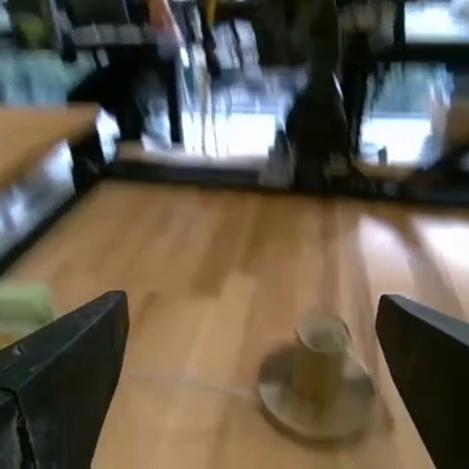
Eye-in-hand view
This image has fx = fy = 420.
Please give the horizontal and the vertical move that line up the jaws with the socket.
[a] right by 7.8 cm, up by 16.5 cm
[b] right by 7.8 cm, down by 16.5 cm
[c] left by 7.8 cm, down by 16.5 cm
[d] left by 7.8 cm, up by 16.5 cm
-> b
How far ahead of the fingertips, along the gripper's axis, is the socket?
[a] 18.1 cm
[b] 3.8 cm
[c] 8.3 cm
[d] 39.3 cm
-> a
